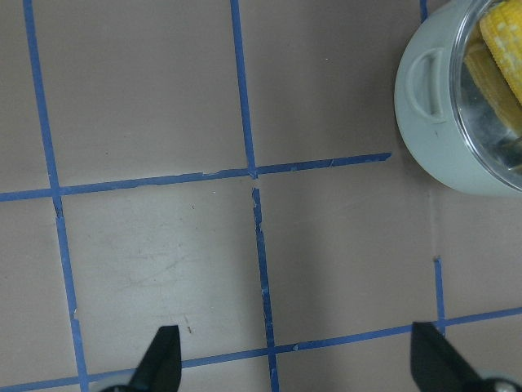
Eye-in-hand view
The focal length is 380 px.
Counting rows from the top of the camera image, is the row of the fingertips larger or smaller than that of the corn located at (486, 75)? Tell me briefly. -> The row number is larger for the fingertips.
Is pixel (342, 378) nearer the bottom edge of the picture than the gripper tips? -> Yes.
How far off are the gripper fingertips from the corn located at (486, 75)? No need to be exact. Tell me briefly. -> Close to 44 centimetres.
